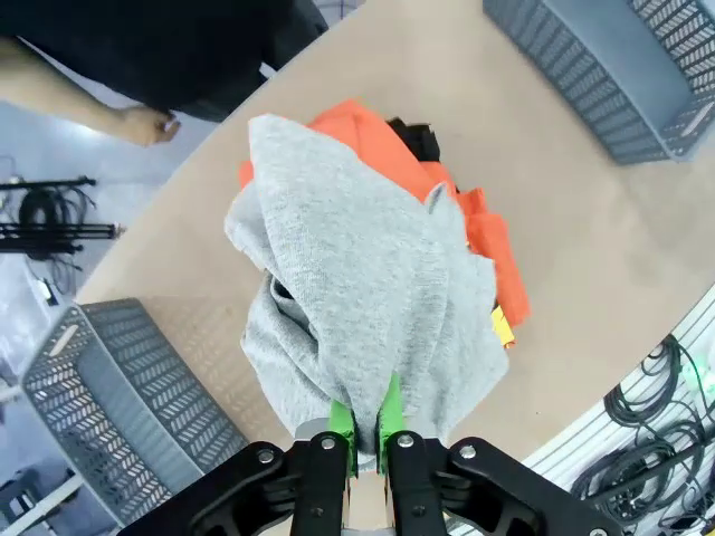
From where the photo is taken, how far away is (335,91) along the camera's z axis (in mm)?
457

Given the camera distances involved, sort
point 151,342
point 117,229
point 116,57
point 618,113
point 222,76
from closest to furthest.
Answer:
1. point 618,113
2. point 116,57
3. point 151,342
4. point 222,76
5. point 117,229

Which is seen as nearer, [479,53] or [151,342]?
[479,53]

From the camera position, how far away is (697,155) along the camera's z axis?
0.403 meters

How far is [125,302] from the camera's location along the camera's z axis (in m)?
0.491

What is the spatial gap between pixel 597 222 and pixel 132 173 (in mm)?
1615

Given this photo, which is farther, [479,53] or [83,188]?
[83,188]

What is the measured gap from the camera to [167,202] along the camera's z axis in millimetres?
499

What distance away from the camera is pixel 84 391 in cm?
53.4

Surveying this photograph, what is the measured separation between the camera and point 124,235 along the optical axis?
20.17 inches

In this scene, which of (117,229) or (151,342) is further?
(117,229)

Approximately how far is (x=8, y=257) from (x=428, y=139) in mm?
2171

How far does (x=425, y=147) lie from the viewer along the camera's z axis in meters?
0.386

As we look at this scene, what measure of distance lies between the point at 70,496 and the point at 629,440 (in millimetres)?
2722

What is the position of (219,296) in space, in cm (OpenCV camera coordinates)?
(-17.8, 3.5, 50.2)

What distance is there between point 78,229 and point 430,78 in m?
1.437

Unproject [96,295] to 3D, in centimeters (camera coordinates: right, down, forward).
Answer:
(-40.0, 4.0, 53.0)

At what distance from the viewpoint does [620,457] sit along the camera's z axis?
1.896ft

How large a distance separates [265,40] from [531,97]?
0.419m

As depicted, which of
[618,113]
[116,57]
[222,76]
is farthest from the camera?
[222,76]

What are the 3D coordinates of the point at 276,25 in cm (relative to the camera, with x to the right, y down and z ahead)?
(-12.9, -39.3, 55.8)

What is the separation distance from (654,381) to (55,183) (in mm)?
1906

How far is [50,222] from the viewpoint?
151.5cm
